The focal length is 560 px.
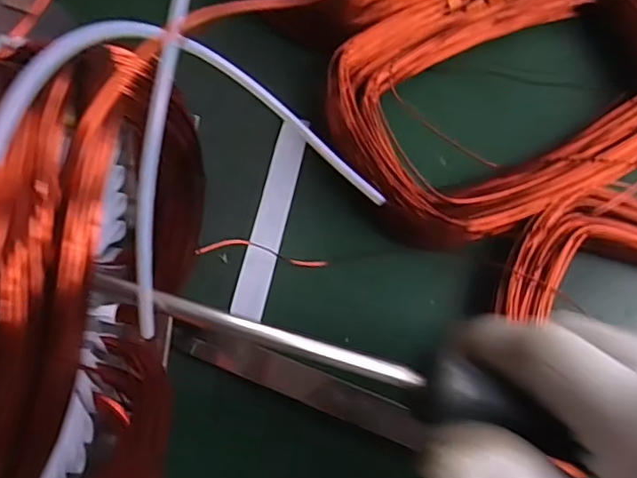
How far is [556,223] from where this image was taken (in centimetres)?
25.8

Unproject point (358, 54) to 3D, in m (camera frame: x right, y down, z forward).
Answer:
(0.019, -0.088, 0.270)

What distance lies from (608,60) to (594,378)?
0.668ft

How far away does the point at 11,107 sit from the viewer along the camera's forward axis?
8.5 centimetres

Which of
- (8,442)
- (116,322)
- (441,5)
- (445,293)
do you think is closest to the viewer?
(8,442)

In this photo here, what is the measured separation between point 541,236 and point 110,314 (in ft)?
0.612

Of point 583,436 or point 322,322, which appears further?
point 322,322

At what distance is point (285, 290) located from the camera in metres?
0.268

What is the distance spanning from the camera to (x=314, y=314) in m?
0.265

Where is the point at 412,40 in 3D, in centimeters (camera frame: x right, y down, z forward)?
(4.5, -9.5, 27.2)

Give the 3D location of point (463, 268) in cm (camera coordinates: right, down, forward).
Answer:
(6.7, 1.4, 26.2)

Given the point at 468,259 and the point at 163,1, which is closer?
the point at 468,259

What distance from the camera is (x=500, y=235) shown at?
0.263 metres

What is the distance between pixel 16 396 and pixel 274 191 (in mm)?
201

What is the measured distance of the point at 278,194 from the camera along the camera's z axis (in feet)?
0.911

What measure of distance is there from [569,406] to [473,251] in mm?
120

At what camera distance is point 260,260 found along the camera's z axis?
27.1 centimetres

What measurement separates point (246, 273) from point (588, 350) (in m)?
0.157

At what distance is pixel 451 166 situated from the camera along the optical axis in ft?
0.930

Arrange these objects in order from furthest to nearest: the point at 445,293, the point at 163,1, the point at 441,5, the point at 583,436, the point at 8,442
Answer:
1. the point at 163,1
2. the point at 441,5
3. the point at 445,293
4. the point at 583,436
5. the point at 8,442

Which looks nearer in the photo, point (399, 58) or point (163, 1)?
point (399, 58)

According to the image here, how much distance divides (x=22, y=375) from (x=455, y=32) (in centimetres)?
25.7

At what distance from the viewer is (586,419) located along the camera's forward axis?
0.146m
